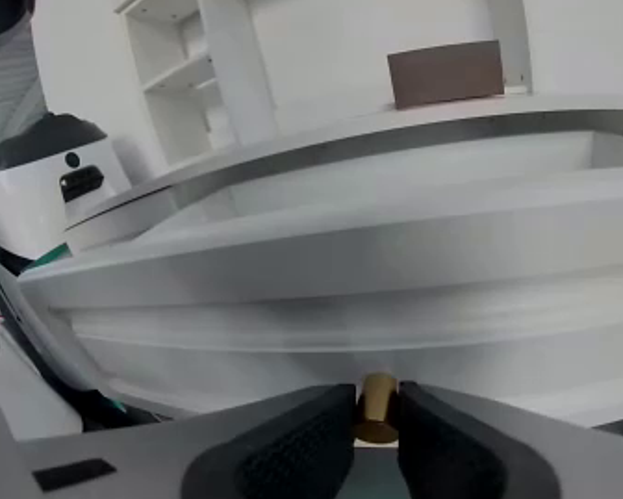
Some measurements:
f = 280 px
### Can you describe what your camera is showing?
Your dark gripper fingers are around a gold-coloured knob on an open white drawer, with a brown box-like object on the surface above and white shelves behind.

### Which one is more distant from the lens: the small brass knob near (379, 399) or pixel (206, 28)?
pixel (206, 28)

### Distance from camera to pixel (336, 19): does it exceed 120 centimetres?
no

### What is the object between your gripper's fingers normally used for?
Pulling a drawer open or closed

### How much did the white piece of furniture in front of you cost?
I can't tell its price from the photo.

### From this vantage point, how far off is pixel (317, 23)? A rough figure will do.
67 centimetres

